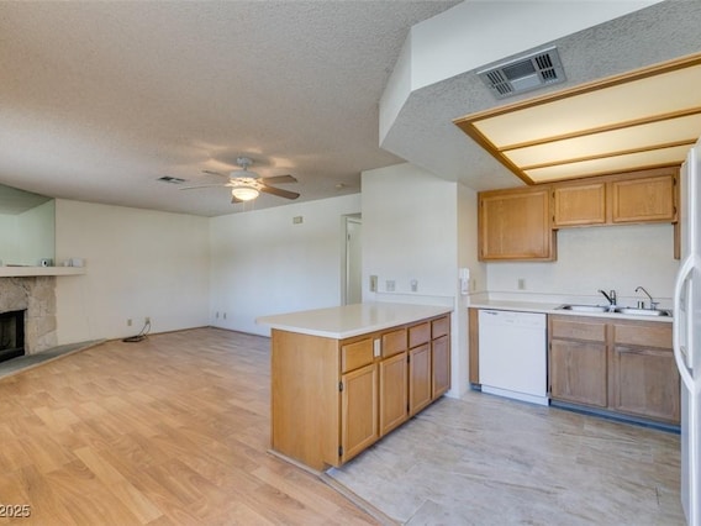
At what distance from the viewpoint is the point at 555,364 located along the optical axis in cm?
310

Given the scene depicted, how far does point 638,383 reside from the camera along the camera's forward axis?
2.77 m

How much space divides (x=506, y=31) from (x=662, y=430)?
3208 mm

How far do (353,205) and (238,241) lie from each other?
9.66ft

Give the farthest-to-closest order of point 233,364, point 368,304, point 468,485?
point 233,364
point 368,304
point 468,485

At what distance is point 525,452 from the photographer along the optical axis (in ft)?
7.87

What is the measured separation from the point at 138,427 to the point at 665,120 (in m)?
4.41

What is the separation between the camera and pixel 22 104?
2.47 meters

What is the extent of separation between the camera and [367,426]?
7.71ft

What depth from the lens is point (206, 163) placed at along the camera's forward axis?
3.82m

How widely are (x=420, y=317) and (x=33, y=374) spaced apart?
16.0 feet

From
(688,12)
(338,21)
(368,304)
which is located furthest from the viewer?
(368,304)

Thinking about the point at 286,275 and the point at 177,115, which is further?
the point at 286,275

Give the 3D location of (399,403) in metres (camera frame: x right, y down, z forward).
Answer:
(0.38, 1.09, 2.67)

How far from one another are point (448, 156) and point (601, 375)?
7.53 feet

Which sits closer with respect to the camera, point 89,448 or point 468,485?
point 468,485

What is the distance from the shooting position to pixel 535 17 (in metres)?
1.37

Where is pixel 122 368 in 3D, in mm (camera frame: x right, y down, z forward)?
(-2997, 1388, 4552)

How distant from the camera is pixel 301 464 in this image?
2.29m

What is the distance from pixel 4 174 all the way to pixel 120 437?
373cm

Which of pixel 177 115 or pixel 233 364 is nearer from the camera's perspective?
pixel 177 115

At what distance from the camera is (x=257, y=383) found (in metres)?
3.93

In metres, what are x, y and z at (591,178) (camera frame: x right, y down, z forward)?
(2.32, -0.82, 3.27)
